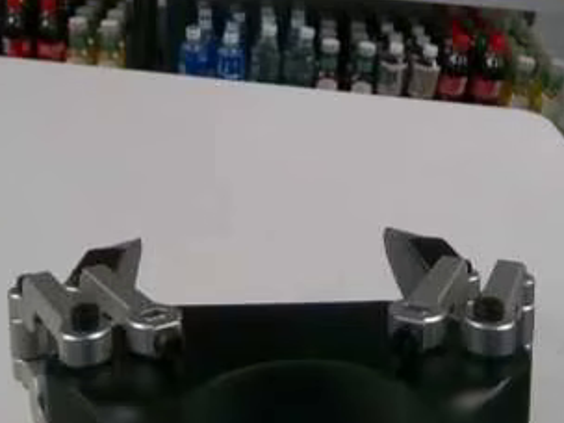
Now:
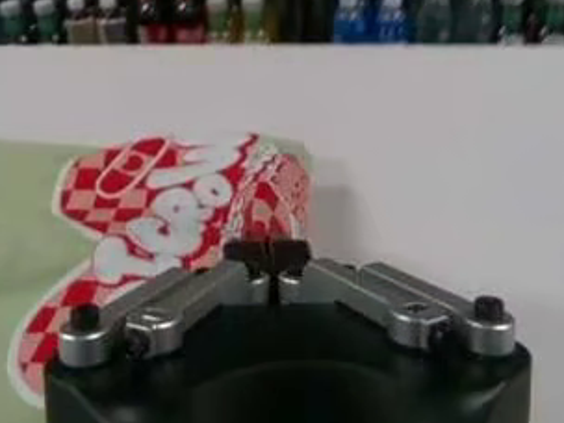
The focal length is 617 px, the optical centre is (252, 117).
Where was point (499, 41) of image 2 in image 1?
[318, 84]
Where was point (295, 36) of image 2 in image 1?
[140, 60]
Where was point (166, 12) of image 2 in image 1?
[30, 26]
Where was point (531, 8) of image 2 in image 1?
[348, 58]
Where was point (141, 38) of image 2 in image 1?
[6, 48]
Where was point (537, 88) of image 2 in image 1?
[210, 108]
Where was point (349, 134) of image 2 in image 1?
[63, 126]
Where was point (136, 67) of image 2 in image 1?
out of view
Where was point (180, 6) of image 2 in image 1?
[44, 23]
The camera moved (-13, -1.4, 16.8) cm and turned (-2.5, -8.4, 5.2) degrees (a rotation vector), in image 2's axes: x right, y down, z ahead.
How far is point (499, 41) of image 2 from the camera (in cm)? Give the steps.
Same point in image 1: (318, 84)
Lens distortion: small
With the camera's turn undone = (318, 84) rotated by (2.5, 8.4, -5.2) degrees = (407, 45)
Shift in x = 407 - 499 = -92 px
Pixels from centre = 407 - 252 = 155 px
Depth = (focal length × move right - pixels from centre × move ahead) / shift = (617 × (-13) - 155 × 16.8) / (-92) = (-8021 - 2604) / (-92) = -10625 / (-92) = 115.5 cm
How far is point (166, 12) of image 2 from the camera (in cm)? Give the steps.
Same point in image 1: (30, 26)
Lens distortion: small
With the camera's turn undone = (30, 26) rotated by (2.5, 8.4, -5.2) degrees = (118, 18)
Shift in x = 118 - 166 = -48 px
Pixels from centre = 118 - 252 = -134 px
Depth = (focal length × move right - pixels from centre × move ahead) / shift = (617 × (-13) - (-134) × 16.8) / (-48) = (-8021 - (-2251.2)) / (-48) = -5769.8 / (-48) = 120.2 cm
